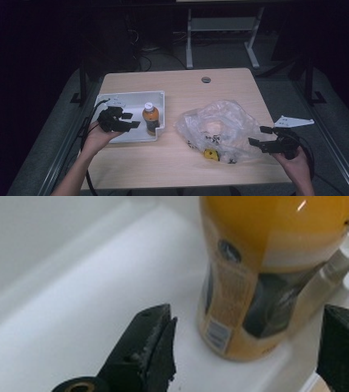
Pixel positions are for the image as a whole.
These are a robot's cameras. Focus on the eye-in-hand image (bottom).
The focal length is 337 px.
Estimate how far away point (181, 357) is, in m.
0.23
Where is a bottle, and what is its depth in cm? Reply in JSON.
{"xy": [272, 241], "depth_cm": 11.1}
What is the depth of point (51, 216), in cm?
23.0
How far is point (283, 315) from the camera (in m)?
0.17
